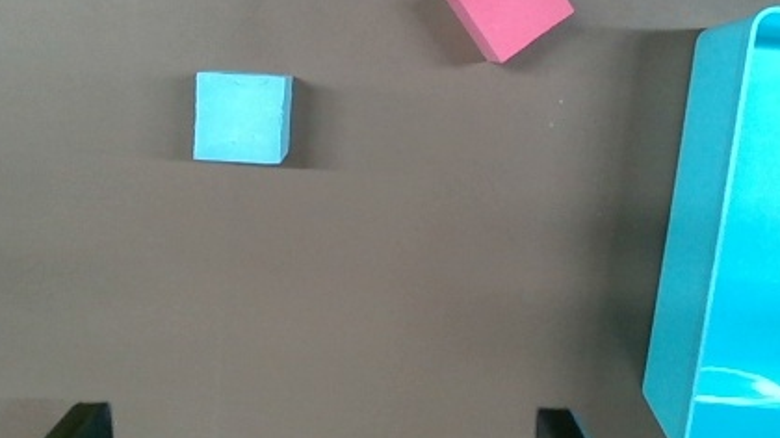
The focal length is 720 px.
Query: Side of the blue block near (x=244, y=108) with respect to the end effector: left or right?
Result: Left
Query: What's the z-distance of the blue block near (x=244, y=108) from the camera (cm)?
Result: 49.2 cm
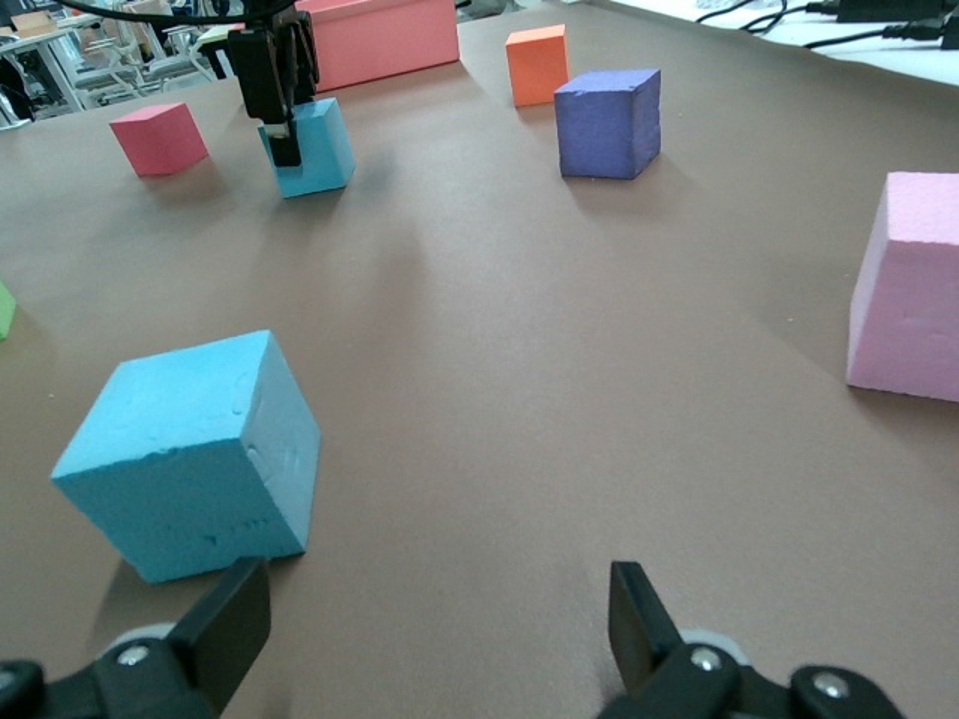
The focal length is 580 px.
Query: Side of the blue block near (x=191, y=460) with respect to the end effector: left or right?
Result: Left
Query: What's the z-distance of the blue block near (x=191, y=460) from the camera (cm)?
Result: 17.9 cm
